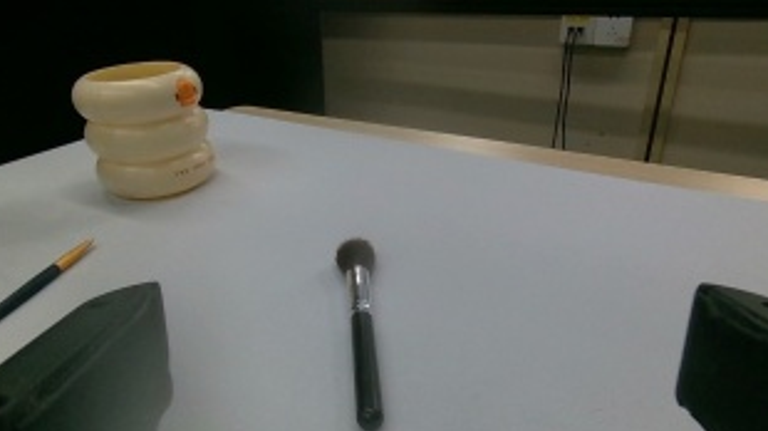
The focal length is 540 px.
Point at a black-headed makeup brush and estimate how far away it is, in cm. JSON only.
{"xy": [353, 251], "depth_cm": 33.4}
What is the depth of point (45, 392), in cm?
6.1
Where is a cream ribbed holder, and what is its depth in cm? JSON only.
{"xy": [135, 100], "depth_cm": 41.3}
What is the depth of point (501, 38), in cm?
149.6
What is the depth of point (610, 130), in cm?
146.3
